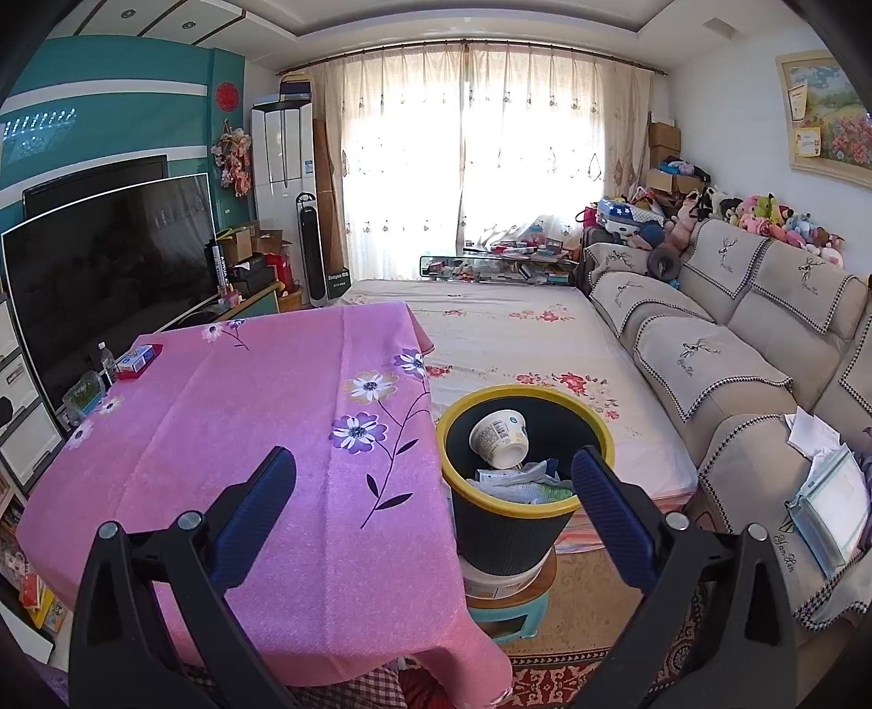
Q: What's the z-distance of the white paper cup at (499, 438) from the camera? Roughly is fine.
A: It's roughly 18 inches from the lens.
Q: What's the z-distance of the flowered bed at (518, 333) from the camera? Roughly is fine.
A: It's roughly 69 inches from the lens.
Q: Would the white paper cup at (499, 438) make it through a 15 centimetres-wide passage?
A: Yes.
